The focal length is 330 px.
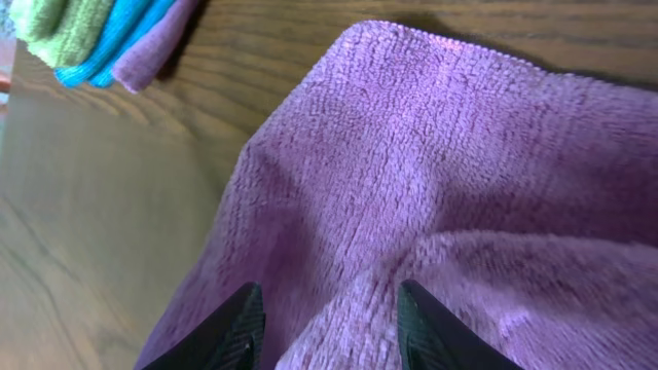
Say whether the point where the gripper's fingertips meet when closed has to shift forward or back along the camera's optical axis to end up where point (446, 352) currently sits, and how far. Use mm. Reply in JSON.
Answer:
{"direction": "back", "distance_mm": 36}

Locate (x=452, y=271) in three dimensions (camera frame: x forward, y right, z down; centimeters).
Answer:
(12.5, 4.8, 3.3)

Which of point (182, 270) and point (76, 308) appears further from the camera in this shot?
point (76, 308)

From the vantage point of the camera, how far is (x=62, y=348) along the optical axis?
1.222 ft

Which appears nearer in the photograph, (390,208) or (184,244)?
(390,208)

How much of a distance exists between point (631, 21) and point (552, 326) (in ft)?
0.34

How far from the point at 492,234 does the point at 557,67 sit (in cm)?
6.5

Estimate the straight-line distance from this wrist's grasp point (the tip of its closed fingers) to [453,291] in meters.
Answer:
0.06

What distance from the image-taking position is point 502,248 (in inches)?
4.68

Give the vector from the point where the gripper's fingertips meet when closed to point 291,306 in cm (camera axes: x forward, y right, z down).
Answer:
(7.8, -1.8, 2.9)

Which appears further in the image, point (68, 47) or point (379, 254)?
point (68, 47)

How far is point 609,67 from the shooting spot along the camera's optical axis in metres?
0.11

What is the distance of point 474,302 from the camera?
0.393 ft

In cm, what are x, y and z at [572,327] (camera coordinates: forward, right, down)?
(10.5, 7.9, 4.6)

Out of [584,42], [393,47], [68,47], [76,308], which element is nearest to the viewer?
[584,42]

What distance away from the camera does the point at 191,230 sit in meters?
0.24

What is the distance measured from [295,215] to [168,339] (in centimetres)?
8.2

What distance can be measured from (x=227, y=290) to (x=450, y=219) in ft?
0.35

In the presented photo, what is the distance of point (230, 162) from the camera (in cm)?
22.0

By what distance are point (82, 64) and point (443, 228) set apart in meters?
0.27

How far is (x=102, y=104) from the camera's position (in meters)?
0.35

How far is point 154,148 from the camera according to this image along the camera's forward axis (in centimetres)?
27.9

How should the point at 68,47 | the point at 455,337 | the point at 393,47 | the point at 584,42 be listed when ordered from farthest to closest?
the point at 68,47
the point at 393,47
the point at 584,42
the point at 455,337

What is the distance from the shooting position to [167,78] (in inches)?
10.75

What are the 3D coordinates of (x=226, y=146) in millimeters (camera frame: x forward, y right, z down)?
(224, -67, -25)

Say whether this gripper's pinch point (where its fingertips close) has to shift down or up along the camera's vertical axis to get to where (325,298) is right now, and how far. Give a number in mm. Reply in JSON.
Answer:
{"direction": "down", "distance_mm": 22}
